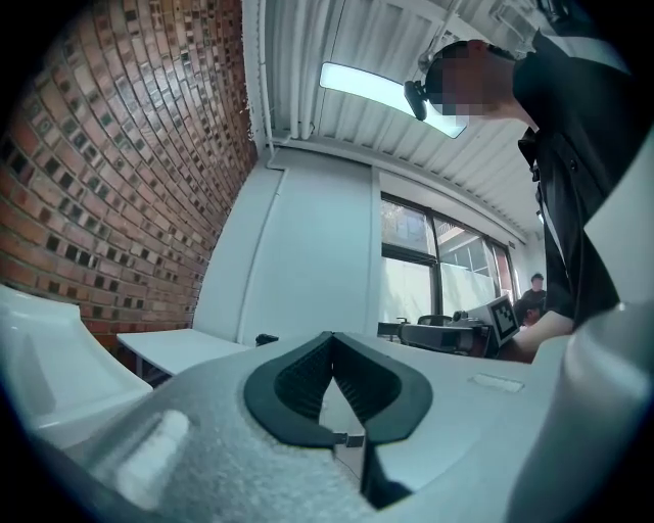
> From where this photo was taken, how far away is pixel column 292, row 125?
~120.2 cm
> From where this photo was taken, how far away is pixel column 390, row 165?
~158.9 cm
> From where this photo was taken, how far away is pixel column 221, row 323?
~91.5 cm
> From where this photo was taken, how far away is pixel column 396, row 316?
~147.6 cm
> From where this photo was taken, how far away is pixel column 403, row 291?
~157.4 cm
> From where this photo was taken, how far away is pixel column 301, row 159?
~152.1 cm
